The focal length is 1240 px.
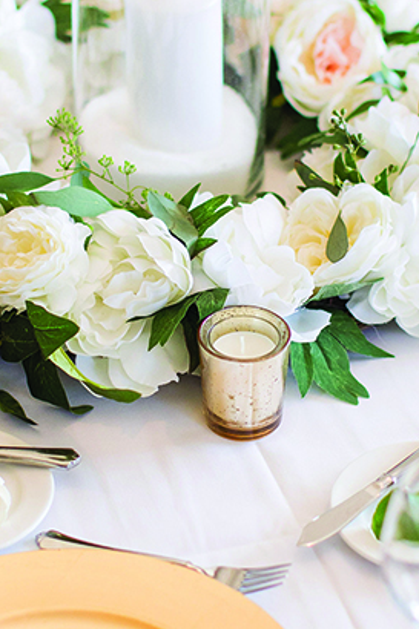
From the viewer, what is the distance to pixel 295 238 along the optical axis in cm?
103

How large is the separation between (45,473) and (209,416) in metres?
0.14

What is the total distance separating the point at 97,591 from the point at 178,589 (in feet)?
0.18

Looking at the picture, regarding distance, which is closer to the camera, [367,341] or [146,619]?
[146,619]

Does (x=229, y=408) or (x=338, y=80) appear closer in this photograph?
(x=229, y=408)

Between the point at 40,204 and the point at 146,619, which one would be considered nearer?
the point at 146,619

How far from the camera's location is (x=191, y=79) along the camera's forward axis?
111 centimetres

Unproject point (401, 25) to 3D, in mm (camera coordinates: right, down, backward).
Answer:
(194, -294, -1266)

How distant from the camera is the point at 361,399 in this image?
1028 mm

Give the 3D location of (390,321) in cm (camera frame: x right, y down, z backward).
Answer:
(16, 1, -111)

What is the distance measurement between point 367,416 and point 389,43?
1.42 ft

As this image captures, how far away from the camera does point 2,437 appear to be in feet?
3.21

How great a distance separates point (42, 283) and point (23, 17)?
1.38ft

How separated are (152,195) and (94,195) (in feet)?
0.15

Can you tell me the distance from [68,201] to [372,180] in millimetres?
280

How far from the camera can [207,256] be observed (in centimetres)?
96

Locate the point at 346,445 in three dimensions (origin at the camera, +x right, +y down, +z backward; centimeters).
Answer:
(11, 10, -98)

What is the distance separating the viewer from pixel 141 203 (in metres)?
1.05

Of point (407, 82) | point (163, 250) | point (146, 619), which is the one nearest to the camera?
point (146, 619)

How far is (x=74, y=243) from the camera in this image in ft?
3.11

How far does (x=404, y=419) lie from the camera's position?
1.01m

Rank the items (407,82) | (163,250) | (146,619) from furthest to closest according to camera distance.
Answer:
(407,82) > (163,250) > (146,619)

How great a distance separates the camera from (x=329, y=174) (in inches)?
44.3
